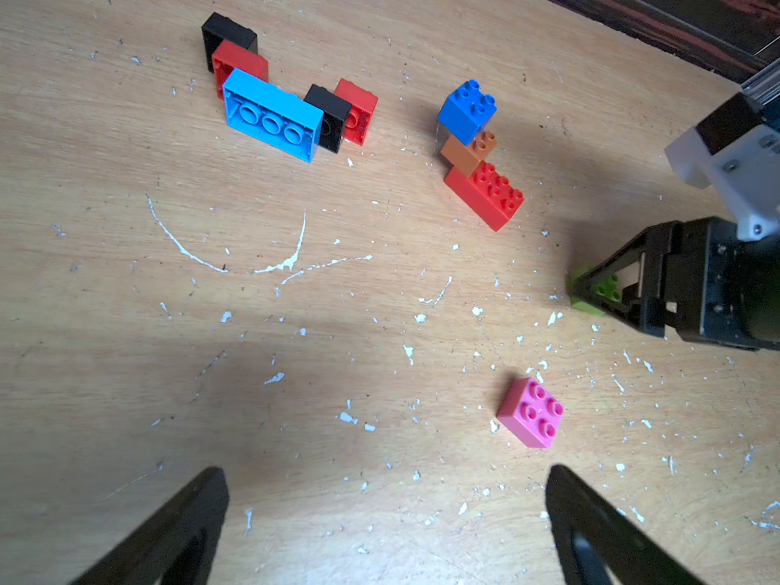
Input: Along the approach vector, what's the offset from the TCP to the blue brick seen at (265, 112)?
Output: Along where the gripper points, the separation between its tips and the blue brick seen at (265, 112) is 7.9 in.
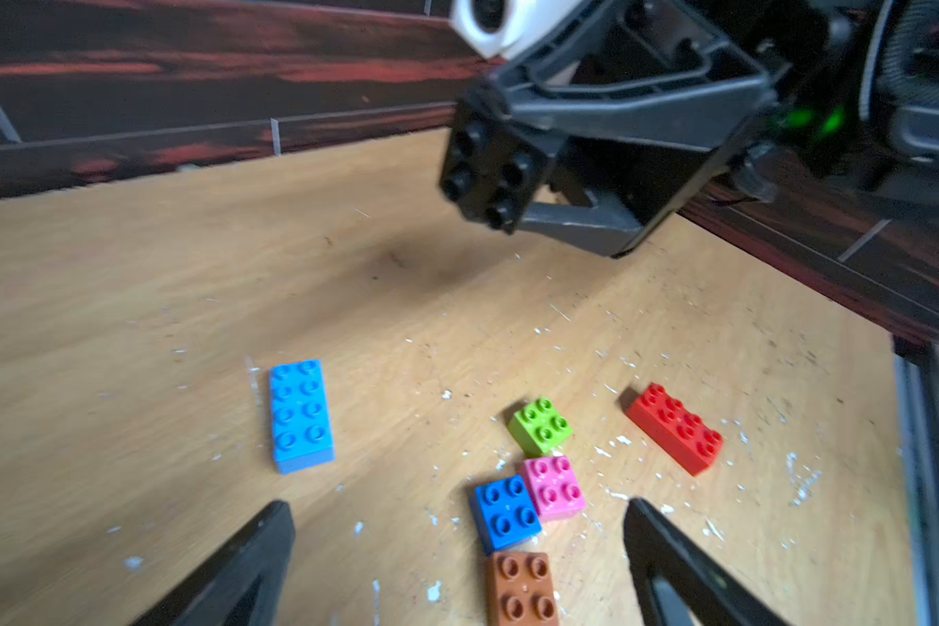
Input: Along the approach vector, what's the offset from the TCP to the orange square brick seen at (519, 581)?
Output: Along where the gripper points, the separation between its tips and the orange square brick seen at (519, 581) is 1.7 in.
